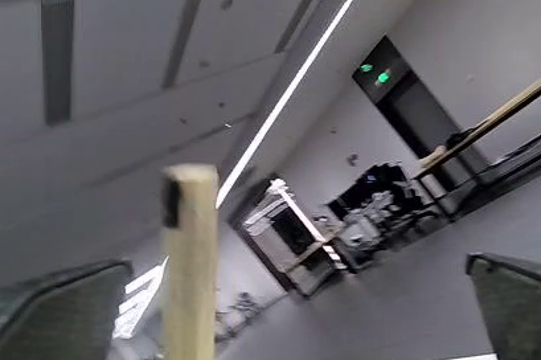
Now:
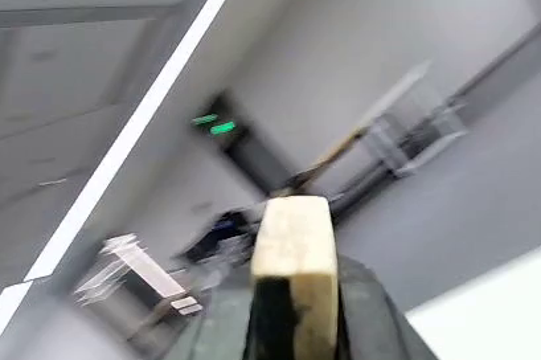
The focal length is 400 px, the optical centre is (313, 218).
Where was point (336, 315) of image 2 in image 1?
on the gripper
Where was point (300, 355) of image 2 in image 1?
moved
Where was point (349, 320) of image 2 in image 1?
on the gripper
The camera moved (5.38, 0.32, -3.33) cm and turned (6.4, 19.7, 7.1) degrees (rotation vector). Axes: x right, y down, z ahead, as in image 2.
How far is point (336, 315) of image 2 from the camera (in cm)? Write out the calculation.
In image 1: it moves with the camera, so can't triangulate
Depth by eye ≈ 7.1 cm
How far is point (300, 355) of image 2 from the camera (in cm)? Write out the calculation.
In image 1: it moved, so can't triangulate
Depth by eye ≈ 7.0 cm
